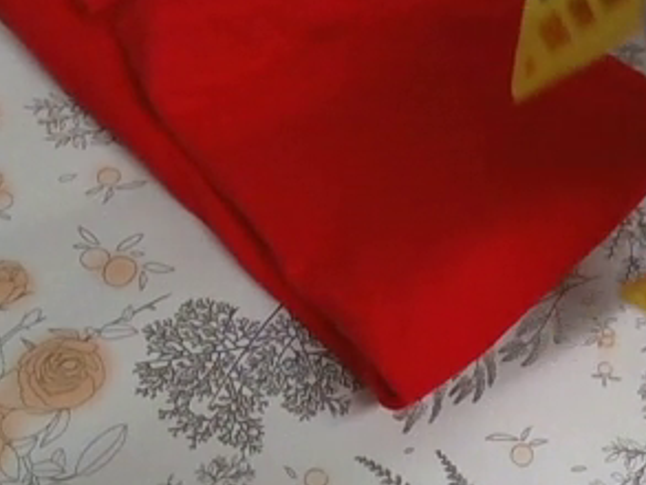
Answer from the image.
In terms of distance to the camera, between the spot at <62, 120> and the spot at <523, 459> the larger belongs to the spot at <62, 120>.
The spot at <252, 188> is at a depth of 0.324 metres.
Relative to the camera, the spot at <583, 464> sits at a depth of 0.294 metres.
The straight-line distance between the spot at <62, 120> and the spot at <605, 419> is 0.237 metres.
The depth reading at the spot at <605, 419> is 0.305 metres.
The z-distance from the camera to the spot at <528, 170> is 0.344 metres.
